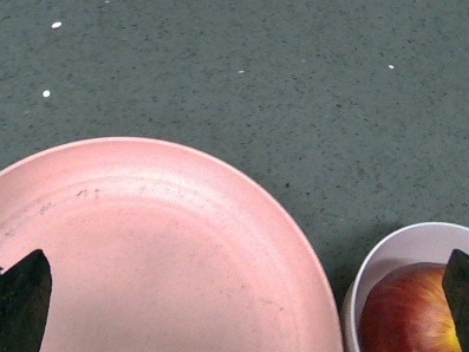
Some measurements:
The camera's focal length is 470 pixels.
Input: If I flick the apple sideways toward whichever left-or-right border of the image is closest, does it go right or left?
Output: Right.
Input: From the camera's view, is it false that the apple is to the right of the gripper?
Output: No.
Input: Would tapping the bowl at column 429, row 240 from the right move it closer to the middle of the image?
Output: Yes.
